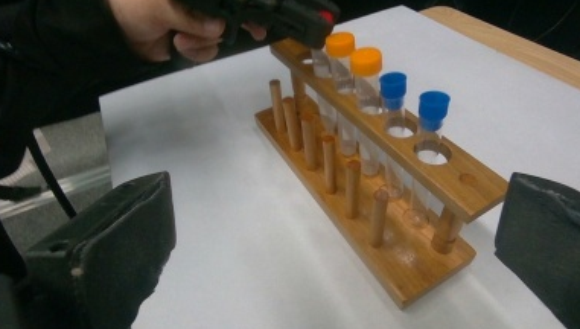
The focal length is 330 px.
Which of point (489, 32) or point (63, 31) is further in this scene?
point (489, 32)

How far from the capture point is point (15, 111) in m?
0.293

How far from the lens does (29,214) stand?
3.827 ft

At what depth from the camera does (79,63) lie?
0.940 feet

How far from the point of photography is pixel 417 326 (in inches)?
8.39

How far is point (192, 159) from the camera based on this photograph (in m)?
0.347

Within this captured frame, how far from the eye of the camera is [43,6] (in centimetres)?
26.3

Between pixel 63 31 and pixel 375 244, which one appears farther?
pixel 63 31

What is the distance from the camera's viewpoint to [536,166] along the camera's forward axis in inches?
11.55

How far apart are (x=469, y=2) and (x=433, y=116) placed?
1.465 meters

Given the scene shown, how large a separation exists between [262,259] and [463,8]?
151.1 centimetres

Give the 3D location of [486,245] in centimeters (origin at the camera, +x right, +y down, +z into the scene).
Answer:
(15.0, 6.2, 24.7)

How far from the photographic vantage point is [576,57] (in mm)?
1293

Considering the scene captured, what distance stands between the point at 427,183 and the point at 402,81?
0.062 metres

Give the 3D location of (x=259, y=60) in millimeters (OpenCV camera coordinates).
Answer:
(-43, -150, 479)

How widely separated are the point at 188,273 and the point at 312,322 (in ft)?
0.336

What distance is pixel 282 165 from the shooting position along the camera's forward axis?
328 mm

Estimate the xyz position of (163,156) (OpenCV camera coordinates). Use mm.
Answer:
(-133, -9, 355)

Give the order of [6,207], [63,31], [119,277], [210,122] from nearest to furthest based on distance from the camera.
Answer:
[119,277], [63,31], [210,122], [6,207]

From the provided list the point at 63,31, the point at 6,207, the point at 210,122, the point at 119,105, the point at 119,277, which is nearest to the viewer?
the point at 119,277

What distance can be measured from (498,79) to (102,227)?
451 mm

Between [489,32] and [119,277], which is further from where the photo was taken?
[489,32]

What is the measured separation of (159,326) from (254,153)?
0.177 meters
